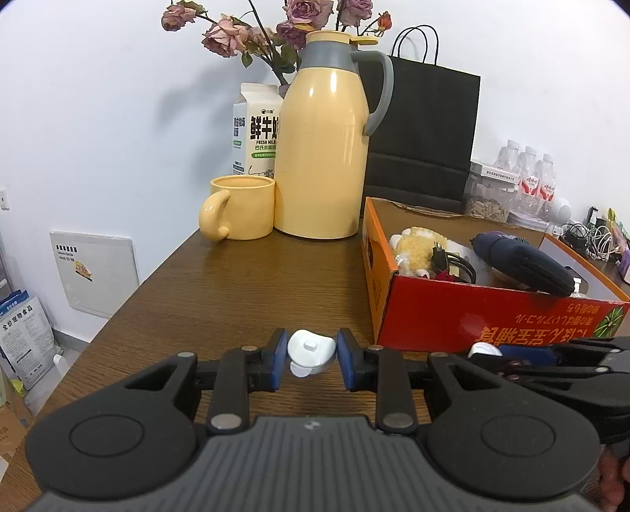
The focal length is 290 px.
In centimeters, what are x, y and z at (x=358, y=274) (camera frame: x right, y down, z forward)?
(5.2, 1.3, 34.3)

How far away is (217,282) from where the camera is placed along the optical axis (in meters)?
0.302

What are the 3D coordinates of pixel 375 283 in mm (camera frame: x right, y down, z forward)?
(55, 18, 259)

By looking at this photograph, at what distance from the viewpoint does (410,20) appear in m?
0.465

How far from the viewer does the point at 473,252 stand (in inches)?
11.56

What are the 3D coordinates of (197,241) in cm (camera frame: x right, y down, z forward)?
(-16.3, -3.1, 39.3)

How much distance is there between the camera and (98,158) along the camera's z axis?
636 mm

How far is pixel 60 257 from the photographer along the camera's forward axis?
77.5cm

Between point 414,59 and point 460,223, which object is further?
point 414,59

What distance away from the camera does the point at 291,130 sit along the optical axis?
0.376 metres

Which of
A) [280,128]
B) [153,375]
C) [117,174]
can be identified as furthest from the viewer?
[117,174]

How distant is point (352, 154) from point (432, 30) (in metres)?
0.443

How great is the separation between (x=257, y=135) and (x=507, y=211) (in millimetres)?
518

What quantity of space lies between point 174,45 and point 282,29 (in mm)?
375

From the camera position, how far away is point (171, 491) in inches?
1.39

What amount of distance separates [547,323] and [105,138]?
38.44 inches

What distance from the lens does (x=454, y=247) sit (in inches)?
12.17

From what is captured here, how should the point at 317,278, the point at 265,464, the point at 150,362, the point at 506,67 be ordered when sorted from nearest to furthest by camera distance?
the point at 265,464, the point at 150,362, the point at 317,278, the point at 506,67

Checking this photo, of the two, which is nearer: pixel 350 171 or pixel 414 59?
pixel 350 171

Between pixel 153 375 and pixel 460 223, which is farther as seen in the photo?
pixel 460 223

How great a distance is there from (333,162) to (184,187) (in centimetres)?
45.5

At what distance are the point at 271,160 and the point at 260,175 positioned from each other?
0.032 metres

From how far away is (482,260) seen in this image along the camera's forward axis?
0.275m
